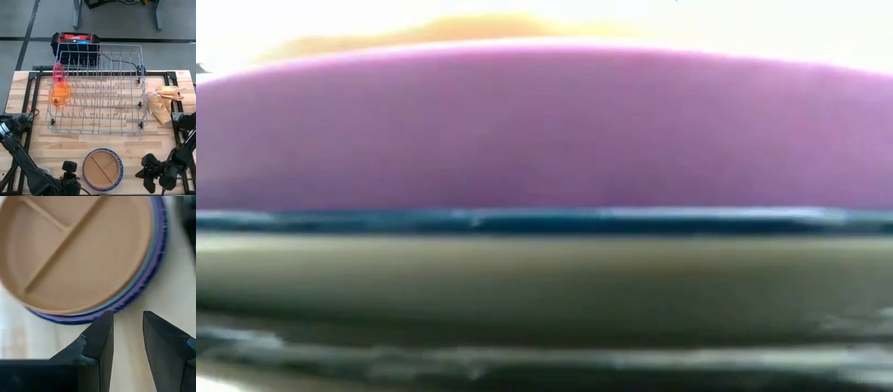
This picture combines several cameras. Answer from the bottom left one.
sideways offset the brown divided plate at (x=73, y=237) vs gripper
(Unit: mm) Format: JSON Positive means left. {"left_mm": 52}
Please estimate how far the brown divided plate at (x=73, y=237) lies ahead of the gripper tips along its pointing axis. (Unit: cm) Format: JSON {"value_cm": 12.9}
